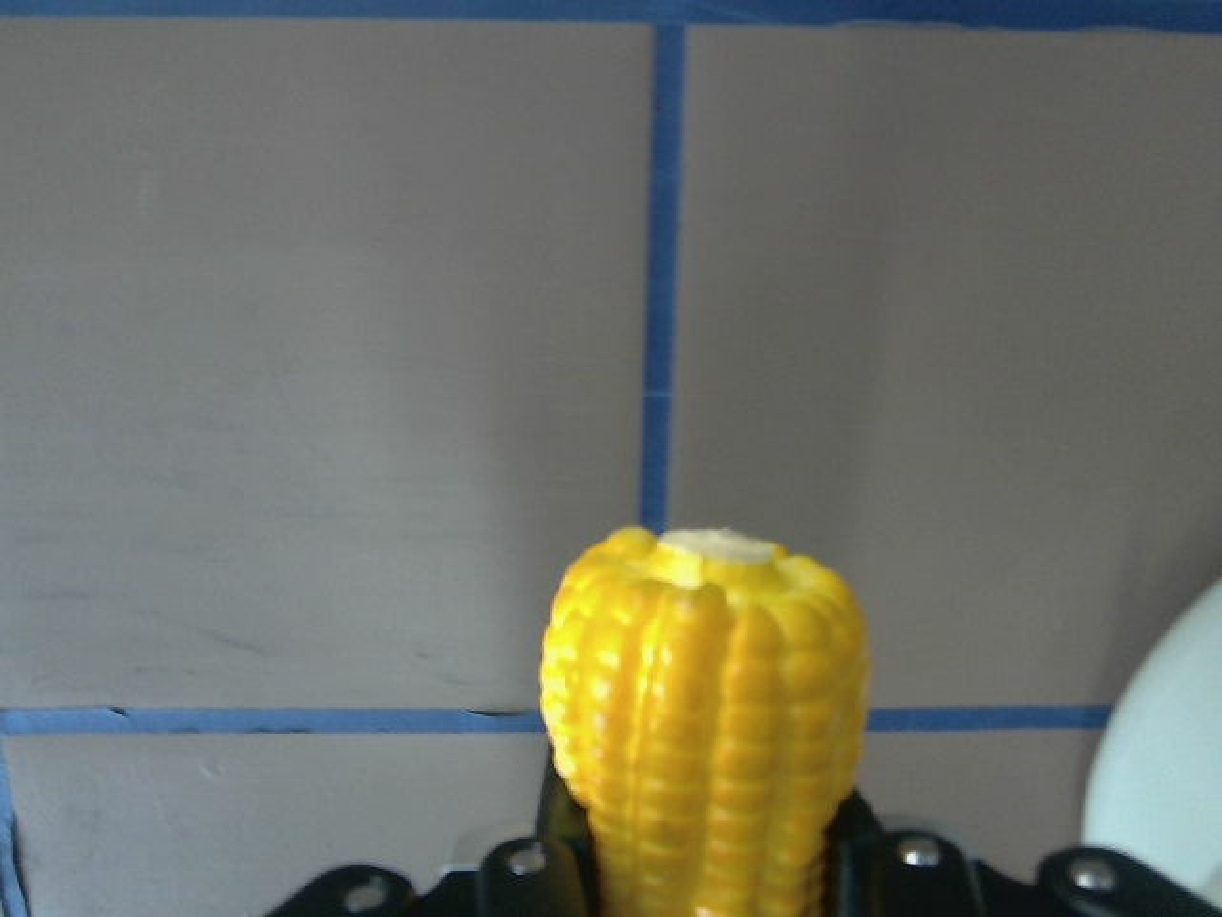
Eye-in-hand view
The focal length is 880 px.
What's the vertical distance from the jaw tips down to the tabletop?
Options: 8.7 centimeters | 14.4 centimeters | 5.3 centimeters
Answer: 14.4 centimeters
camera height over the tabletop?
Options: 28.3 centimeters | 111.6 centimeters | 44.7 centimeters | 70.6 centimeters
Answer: 28.3 centimeters
